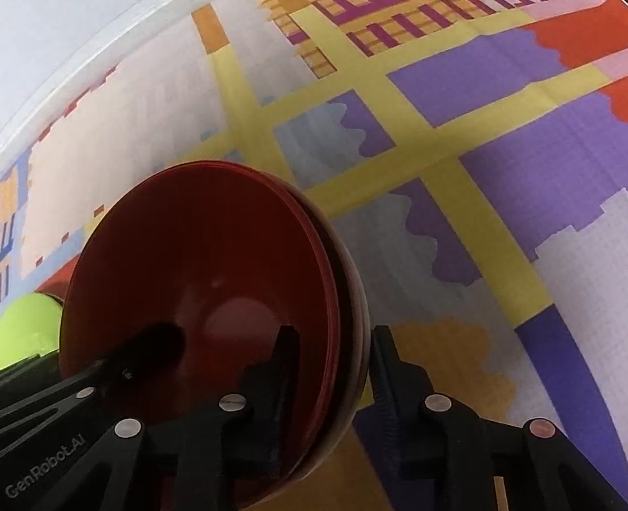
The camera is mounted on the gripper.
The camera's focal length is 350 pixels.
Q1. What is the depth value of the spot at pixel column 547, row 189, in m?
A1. ~0.155 m

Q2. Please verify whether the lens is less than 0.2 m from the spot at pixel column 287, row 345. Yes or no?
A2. yes

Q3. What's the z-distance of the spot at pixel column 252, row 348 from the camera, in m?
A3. ~0.147 m

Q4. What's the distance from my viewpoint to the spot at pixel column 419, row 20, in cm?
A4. ~22.3 cm

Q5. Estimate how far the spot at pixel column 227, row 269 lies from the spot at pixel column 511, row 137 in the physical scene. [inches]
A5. ~6.6 in

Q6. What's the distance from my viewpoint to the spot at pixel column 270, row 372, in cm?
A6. ~9.4 cm

